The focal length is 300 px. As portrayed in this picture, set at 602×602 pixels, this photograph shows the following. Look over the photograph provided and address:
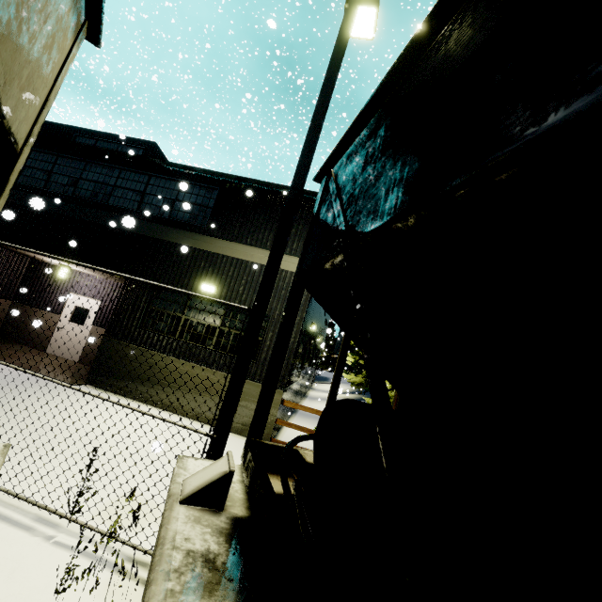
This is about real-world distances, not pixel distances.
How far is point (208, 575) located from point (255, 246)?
8.81 m

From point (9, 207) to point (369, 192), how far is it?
14407mm

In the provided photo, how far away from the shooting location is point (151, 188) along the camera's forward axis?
34.8 feet

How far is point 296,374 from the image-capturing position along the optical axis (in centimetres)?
1130

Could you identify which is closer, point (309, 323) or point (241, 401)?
point (241, 401)

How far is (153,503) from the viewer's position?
14.5ft

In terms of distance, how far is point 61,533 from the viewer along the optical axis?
341 cm

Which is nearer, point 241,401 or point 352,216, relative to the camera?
point 352,216

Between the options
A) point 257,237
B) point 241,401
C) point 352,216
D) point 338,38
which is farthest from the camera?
point 257,237

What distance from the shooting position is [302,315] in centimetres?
905

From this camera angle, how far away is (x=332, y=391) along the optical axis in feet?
9.66

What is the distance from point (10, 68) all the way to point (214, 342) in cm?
836

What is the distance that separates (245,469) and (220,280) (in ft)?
25.2

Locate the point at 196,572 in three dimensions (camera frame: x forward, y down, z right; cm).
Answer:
(137, 123, -48)

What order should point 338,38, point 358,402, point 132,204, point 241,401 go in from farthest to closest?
point 132,204, point 241,401, point 338,38, point 358,402

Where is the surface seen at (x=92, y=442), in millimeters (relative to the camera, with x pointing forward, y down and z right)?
(5734, 2697, -3969)

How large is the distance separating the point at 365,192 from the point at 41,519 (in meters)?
5.01

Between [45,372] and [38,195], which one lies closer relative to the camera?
[45,372]

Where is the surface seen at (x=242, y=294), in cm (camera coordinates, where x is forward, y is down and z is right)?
(936, -19, -183)

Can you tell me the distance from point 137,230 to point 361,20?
8.56 metres

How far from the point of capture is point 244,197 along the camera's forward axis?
32.9 ft

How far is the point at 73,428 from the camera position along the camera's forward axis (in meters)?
6.11

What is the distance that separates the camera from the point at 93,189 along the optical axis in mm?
10820
